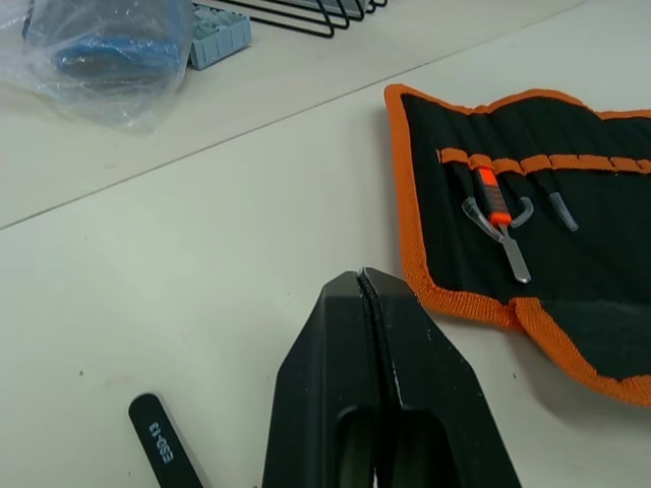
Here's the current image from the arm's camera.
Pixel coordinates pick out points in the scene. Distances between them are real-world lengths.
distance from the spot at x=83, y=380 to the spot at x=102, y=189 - 11.2 centimeters
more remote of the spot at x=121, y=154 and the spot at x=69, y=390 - the spot at x=121, y=154
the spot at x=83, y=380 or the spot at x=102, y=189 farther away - the spot at x=102, y=189
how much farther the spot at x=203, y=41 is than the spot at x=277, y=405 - 23.0 centimeters
